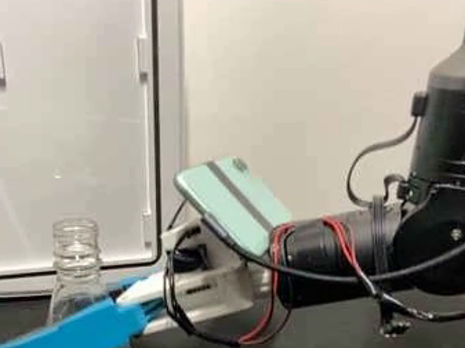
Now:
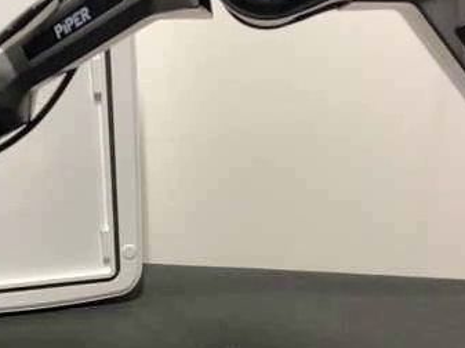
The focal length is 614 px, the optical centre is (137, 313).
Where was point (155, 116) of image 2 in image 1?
[199, 98]
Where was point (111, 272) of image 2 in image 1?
[152, 256]
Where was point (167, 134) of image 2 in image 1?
[211, 116]
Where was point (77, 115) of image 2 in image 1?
[122, 96]
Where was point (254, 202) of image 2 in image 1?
[299, 186]
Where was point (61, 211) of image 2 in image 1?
[103, 194]
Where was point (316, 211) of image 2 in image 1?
[364, 197]
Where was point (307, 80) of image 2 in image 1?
[358, 60]
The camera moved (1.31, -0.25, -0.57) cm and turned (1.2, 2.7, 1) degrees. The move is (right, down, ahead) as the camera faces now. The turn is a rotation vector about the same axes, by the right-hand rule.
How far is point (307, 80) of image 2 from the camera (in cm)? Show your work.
In image 1: (358, 60)
Lens distortion: too large to triangulate
Depth by eye ~ 72.1 cm
